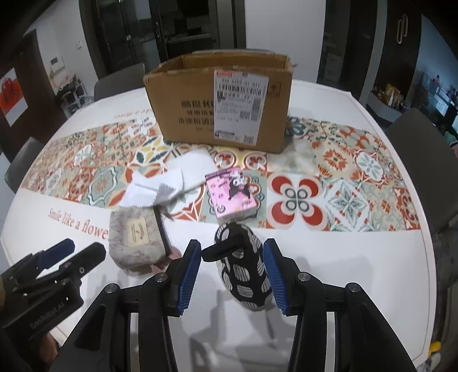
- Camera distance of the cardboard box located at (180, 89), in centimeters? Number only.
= 22.1
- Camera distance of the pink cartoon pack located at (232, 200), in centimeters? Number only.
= 21.5
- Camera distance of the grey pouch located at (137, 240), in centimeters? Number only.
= 19.6
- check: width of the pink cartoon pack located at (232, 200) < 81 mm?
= yes
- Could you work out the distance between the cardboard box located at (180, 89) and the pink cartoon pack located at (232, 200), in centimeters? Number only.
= 18.3
